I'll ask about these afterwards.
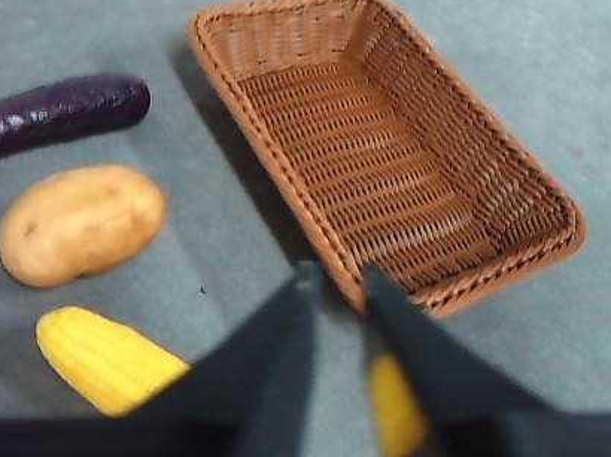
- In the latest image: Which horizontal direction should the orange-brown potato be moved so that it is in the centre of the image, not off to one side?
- right
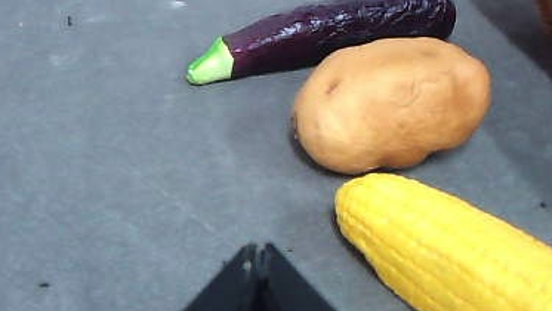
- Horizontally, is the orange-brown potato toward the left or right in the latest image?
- right
